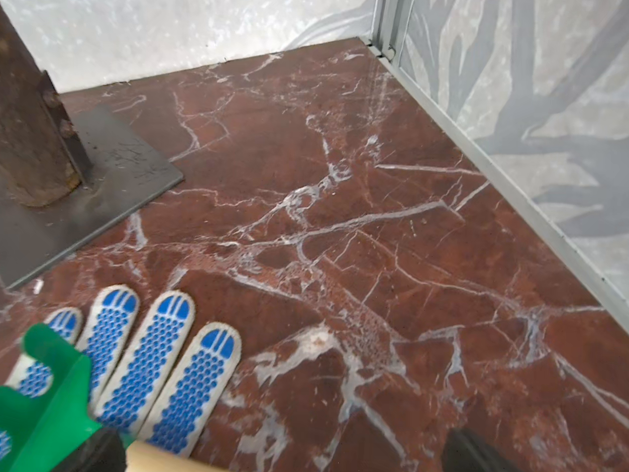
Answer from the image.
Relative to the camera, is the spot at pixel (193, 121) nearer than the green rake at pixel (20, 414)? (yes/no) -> No
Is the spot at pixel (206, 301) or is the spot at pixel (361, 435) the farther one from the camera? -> The spot at pixel (206, 301)
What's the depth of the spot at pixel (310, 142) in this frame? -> 0.311 m
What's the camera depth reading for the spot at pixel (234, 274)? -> 0.226 m
